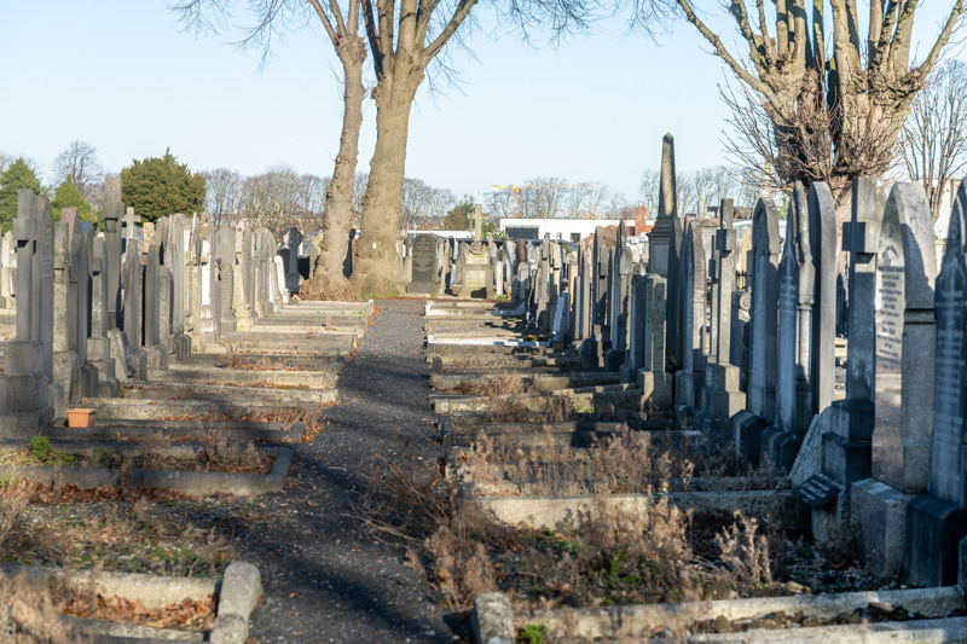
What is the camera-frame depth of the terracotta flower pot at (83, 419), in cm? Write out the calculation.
Opposite edges: (66, 417), (95, 417)
Real size across the view ≈ 24.6 cm
Size in pixels = 95 - 66 = 29 px
Focal length ≈ 990 px
Depth = focal length * real size / size in pixels = 990 * 24.6 / 29 = 839.8 cm
